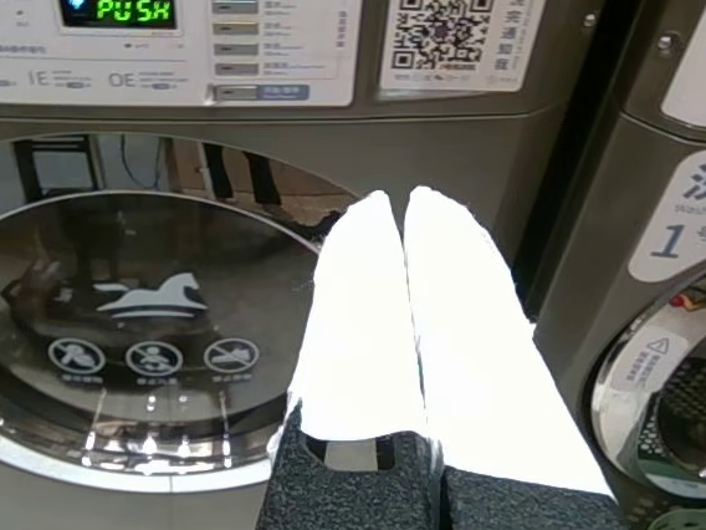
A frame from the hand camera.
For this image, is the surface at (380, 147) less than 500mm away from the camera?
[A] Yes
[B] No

[B] No

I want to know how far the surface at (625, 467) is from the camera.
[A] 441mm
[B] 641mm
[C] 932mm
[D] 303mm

[C] 932mm

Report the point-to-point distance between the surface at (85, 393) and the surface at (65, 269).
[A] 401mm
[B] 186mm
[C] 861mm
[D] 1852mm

[B] 186mm

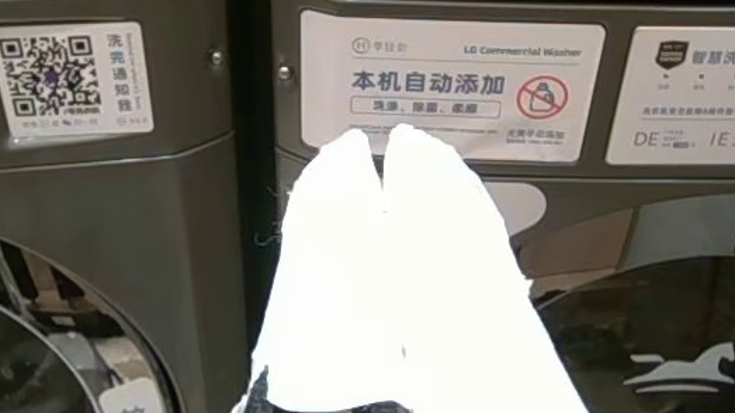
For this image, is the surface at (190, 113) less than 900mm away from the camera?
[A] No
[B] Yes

[B] Yes

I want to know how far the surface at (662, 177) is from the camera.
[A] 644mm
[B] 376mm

[A] 644mm

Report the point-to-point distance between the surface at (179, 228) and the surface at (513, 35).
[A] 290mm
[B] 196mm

[A] 290mm

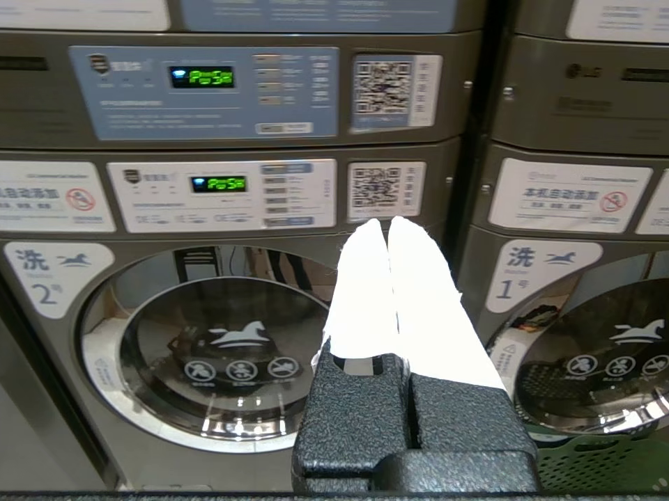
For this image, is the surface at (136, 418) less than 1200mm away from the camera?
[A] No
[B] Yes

[B] Yes

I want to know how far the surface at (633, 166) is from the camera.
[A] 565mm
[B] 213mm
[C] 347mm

[A] 565mm

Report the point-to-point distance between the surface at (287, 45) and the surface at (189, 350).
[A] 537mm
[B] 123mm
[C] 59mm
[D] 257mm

[A] 537mm

